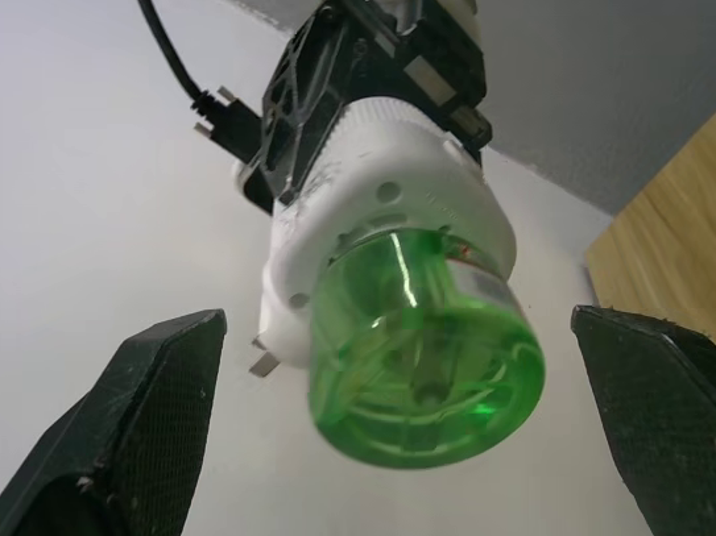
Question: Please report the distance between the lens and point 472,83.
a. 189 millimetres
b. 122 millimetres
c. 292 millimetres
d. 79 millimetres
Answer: a

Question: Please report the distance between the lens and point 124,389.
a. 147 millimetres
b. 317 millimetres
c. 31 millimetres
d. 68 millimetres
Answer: d

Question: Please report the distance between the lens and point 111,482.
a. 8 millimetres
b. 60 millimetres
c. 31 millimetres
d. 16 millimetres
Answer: b

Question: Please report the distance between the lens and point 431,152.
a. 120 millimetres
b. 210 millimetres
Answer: a

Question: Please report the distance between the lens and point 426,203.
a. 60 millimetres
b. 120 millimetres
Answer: b

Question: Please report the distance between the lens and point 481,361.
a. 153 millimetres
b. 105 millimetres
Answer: b

